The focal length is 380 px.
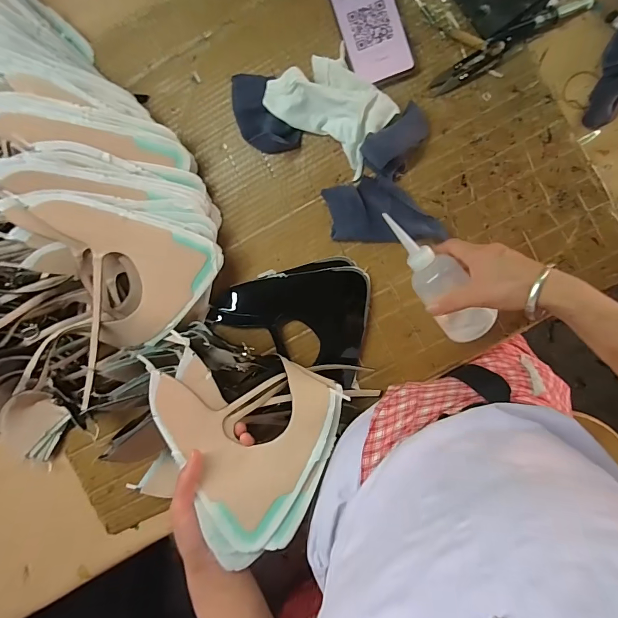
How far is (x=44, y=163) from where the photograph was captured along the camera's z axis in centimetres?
42.4

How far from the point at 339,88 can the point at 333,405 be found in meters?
0.388

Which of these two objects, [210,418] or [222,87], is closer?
[210,418]

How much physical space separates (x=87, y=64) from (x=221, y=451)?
50.4cm

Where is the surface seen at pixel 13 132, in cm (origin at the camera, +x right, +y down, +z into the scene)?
(-31.5, -19.1, 41.5)

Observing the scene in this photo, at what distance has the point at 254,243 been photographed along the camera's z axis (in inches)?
19.99

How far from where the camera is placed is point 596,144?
429 millimetres

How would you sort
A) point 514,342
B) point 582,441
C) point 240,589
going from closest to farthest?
point 582,441 → point 240,589 → point 514,342

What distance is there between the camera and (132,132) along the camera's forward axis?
17.58 inches

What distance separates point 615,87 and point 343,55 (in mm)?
322

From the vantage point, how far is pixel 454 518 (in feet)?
0.764

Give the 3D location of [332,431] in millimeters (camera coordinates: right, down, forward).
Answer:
(30, 143, 454)

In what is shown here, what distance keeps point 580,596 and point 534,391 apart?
28.2 cm

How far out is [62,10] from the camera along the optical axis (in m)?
0.500

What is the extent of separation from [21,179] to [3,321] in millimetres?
167

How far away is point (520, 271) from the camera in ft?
1.150

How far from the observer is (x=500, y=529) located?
0.206 metres

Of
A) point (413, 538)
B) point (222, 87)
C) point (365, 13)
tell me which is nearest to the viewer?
point (413, 538)

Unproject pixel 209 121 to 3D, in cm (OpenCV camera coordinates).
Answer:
(-13.0, -24.7, 49.0)

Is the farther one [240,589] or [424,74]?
[424,74]

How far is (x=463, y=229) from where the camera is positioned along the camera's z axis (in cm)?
46.4

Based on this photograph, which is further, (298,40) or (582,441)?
(298,40)

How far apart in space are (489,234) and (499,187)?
58mm
